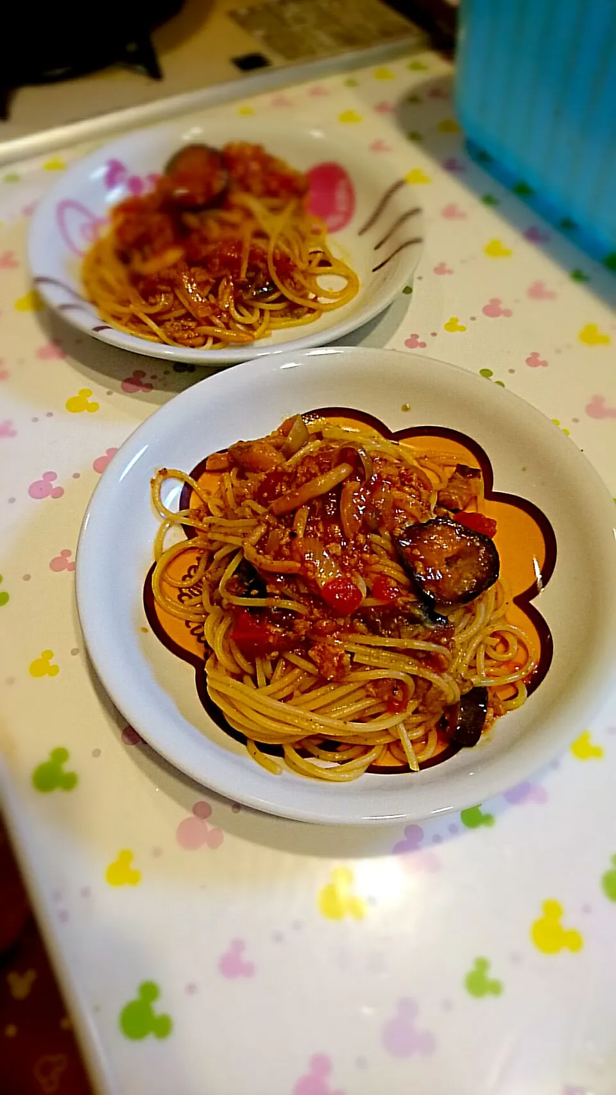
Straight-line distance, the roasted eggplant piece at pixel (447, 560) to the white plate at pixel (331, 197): 31.7 cm.
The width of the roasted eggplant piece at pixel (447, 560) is 4.4 cm.
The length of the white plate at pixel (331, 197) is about 23.1 cm.
